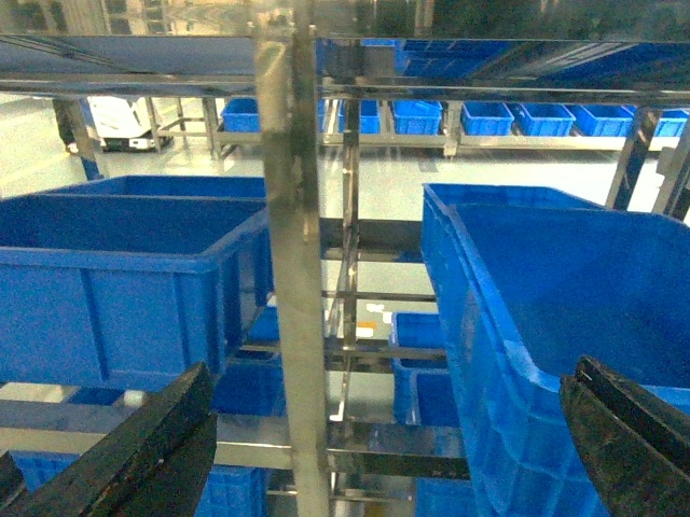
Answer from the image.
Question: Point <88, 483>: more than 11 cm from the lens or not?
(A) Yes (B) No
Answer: B

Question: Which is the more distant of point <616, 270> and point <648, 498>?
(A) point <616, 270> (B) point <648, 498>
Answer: A

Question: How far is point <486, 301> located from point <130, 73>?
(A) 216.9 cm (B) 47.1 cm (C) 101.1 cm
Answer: B

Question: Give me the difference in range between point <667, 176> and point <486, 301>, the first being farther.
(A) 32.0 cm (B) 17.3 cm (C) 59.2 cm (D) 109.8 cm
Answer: C

